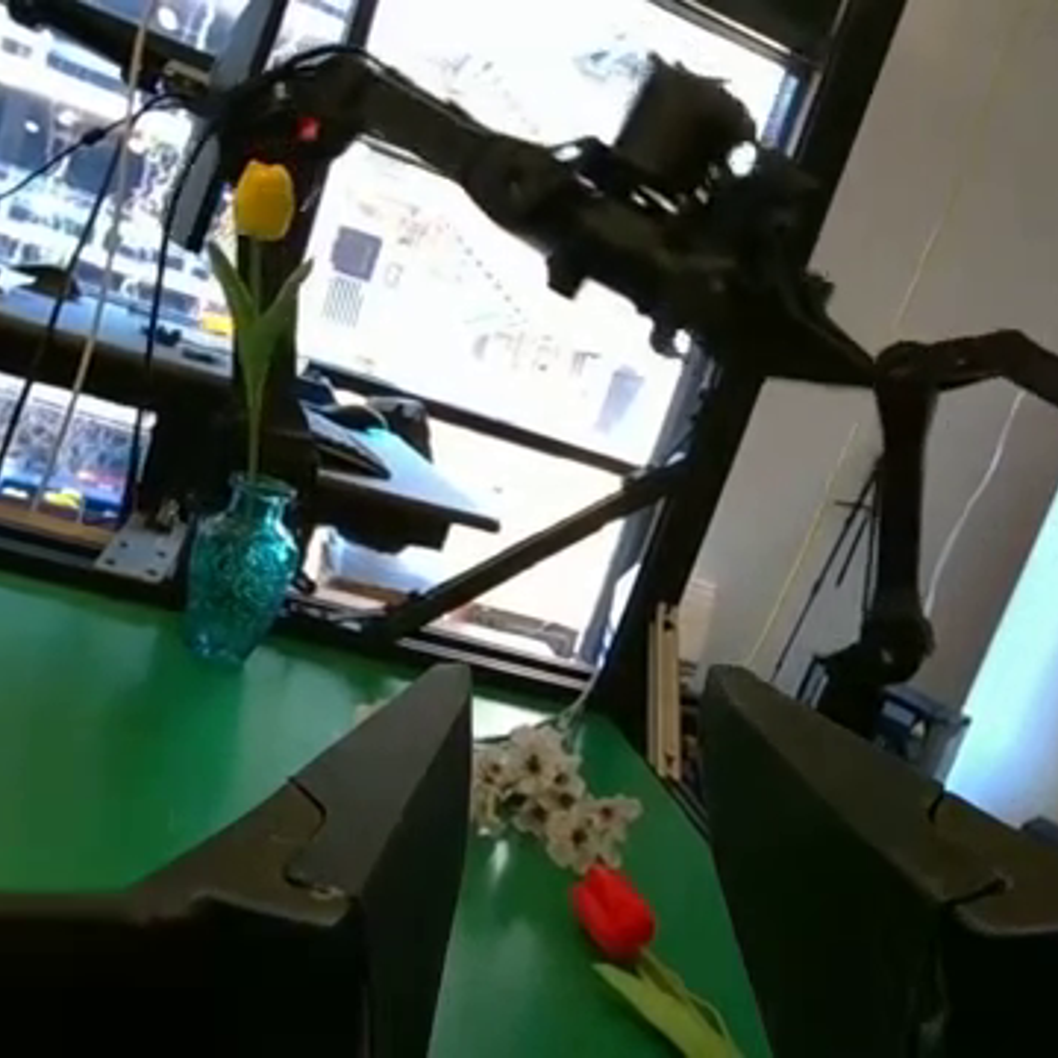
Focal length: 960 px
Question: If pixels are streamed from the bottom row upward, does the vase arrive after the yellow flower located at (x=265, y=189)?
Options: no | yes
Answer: no

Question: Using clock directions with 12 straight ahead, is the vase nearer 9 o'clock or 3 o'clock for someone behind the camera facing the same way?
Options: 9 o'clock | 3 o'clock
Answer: 9 o'clock

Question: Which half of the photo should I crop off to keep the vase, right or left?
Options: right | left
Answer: right

